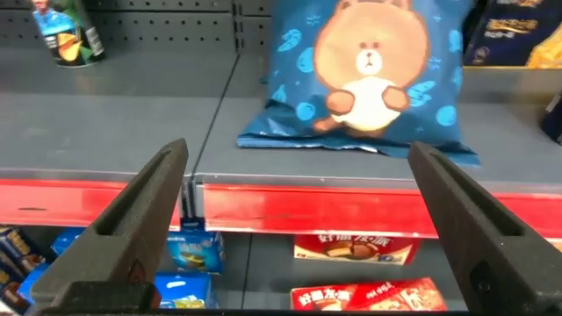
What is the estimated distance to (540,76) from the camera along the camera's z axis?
369mm

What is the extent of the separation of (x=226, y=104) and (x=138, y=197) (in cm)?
23.5

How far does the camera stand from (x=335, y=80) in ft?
0.703

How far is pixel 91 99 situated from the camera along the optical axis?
0.323 metres

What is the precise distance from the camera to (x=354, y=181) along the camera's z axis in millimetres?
223

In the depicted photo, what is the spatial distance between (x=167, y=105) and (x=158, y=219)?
24.7 cm

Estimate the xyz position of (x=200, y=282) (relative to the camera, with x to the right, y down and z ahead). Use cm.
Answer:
(-11.9, 18.5, 43.1)

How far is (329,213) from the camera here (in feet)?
0.743

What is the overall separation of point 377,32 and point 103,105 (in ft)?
0.932

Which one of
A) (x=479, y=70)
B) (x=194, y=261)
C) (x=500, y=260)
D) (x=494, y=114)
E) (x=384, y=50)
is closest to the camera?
(x=500, y=260)

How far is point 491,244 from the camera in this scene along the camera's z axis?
7.4 cm

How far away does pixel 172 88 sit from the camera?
1.125 ft

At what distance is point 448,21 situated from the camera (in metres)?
0.206

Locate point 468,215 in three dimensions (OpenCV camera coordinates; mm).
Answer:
(54, 17, 84)

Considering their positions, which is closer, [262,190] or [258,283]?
[262,190]

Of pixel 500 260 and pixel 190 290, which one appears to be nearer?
pixel 500 260

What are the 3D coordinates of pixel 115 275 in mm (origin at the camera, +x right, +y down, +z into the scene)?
(-38, 27, 66)

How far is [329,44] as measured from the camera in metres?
0.214

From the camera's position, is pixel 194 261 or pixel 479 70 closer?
pixel 479 70

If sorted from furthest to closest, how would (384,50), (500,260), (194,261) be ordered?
1. (194,261)
2. (384,50)
3. (500,260)

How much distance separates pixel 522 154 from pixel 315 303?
32.8 centimetres

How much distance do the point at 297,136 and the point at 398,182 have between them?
8.6 cm

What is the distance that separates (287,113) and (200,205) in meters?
0.101
